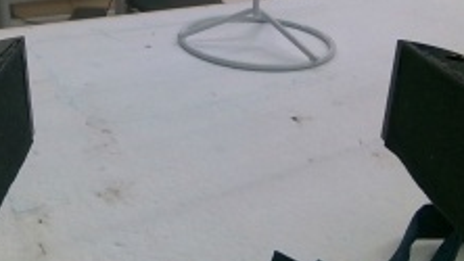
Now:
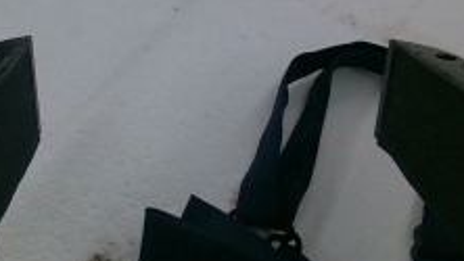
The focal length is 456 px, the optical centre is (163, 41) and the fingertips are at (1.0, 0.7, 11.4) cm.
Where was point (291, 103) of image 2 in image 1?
[414, 257]
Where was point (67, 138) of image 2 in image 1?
[196, 213]
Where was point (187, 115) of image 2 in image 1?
[311, 233]
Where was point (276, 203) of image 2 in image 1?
out of view
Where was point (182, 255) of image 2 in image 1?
out of view
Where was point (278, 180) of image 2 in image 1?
out of view
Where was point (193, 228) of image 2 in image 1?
out of view
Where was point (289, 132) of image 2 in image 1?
out of view
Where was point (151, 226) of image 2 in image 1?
out of view
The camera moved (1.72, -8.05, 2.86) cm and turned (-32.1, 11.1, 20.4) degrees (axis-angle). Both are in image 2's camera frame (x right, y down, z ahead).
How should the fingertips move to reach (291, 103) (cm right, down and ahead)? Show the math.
Same point in image 1: (414, 257)
Lens distortion: small
Corrected for the turn = (414, 257) rotated by (32.1, -11.1, -20.4) degrees = (309, -87)
Shift in y = -87 - 103 = -190 px
Pixels from centre = -87 - 41 = -128 px
Depth = (focal length * move down - pixels from centre * move ahead) / shift = (456 * (-8.05) - (-128) * 2.86) / (-190) = (-3670.8 - (-366.08)) / (-190) = -3304.72 / (-190) = 17.4 cm
Right of the camera = (x - centre x) * depth / focal length = (291 - 163) * 17.4 / 456 = 4.9 cm
Down from the camera = (y - centre y) * depth / focal length = (103 - 41) * 17.4 / 456 = 2.4 cm
Offset = (right, down, depth) - fingertips = (4.9, 2.4, 17.4) - (1.0, 0.7, 11.4) = (3.9, 1.7, 6.0) cm
Would closing now pinch that exact spot? no
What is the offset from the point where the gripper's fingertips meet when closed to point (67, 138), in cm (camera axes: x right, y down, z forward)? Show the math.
Same point in image 1: (196, 213)
Lens distortion: small
Corrected for the turn = (196, 213) rotated by (32.1, -11.1, -20.4) degrees = (118, -52)
Shift in y = -52 - 138 = -190 px
Pixels from centre = -52 - 41 = -93 px
Depth = (focal length * move down - pixels from centre * move ahead) / shift = (456 * (-8.05) - (-93) * 2.86) / (-190) = (-3670.8 - (-265.98)) / (-190) = -3404.82 / (-190) = 17.9 cm
Right of the camera = (x - centre x) * depth / focal length = (67 - 163) * 17.9 / 456 = -3.8 cm
Down from the camera = (y - centre y) * depth / focal length = (138 - 41) * 17.9 / 456 = 3.8 cm
Offset = (right, down, depth) - fingertips = (-3.8, 3.8, 17.9) - (1.0, 0.7, 11.4) = (-4.8, 3.1, 6.5) cm
Would closing now pinch that exact spot? no
